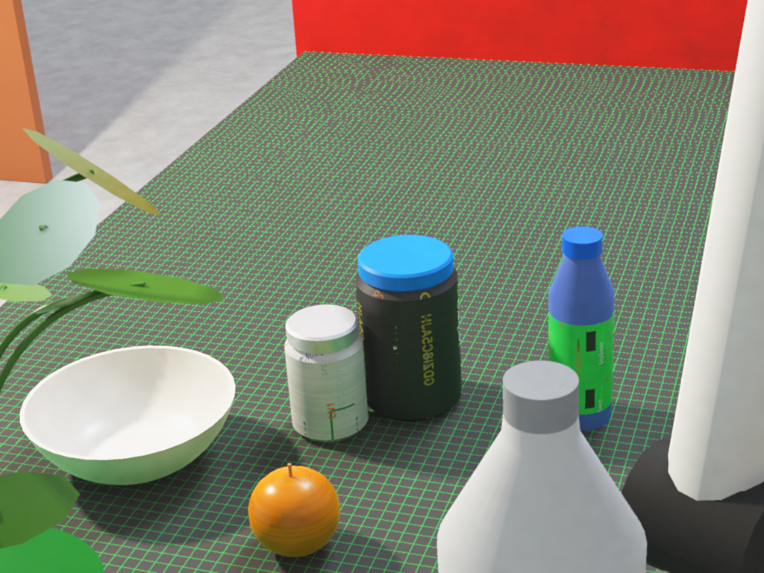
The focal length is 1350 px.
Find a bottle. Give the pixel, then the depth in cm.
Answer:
(584, 323), 101.8 cm

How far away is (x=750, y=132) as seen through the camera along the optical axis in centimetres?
69.0

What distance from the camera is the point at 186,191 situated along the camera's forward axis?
1.540m

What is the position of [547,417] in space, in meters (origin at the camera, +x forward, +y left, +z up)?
(0.528, -0.064, -0.051)

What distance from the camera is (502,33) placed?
188.2 centimetres

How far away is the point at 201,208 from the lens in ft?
4.901

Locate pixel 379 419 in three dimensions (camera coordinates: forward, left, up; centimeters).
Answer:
(109.2, 0.2, -10.7)

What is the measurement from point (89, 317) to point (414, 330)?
15.04 inches

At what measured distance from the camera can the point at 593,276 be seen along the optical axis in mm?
1010

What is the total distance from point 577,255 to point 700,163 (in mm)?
581

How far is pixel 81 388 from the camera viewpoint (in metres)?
1.096

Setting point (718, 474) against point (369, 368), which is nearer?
point (718, 474)

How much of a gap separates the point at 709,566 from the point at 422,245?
0.407 m

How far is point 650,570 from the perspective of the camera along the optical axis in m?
0.908

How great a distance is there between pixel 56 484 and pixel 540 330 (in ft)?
2.160

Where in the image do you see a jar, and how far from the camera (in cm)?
[409,327], 104.1 cm

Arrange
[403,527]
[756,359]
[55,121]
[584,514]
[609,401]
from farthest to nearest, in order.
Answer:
[55,121] > [609,401] > [403,527] > [756,359] > [584,514]

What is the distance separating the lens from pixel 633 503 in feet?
2.508

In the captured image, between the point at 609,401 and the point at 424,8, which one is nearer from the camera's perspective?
the point at 609,401
